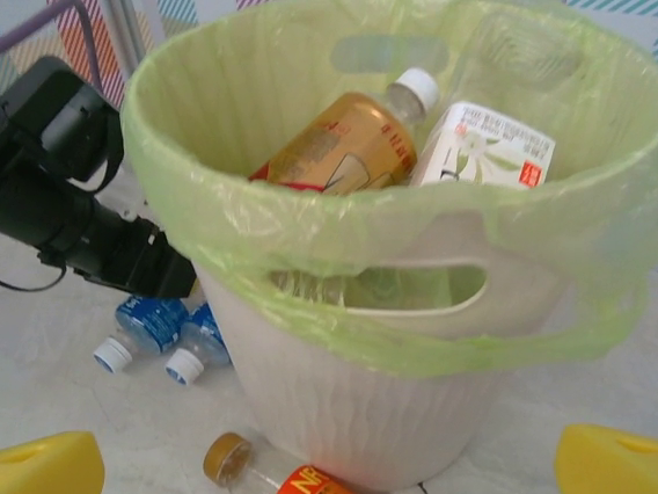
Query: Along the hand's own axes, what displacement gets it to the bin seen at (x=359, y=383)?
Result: Right by 0.7in, down by 2.9in and forward by 4.5in
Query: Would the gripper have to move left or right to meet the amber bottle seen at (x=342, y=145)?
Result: Right
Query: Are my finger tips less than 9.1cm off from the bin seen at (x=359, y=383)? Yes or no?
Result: No
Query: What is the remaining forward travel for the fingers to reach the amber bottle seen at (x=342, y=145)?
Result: 7.6in
